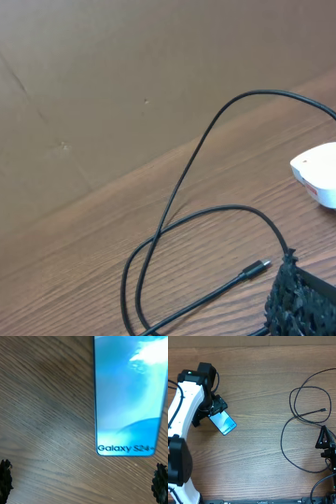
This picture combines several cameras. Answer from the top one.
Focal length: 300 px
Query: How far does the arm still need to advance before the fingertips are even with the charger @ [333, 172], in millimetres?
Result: It's 179 mm.
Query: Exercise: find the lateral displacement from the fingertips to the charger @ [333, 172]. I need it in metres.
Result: 0.19 m to the right or so.
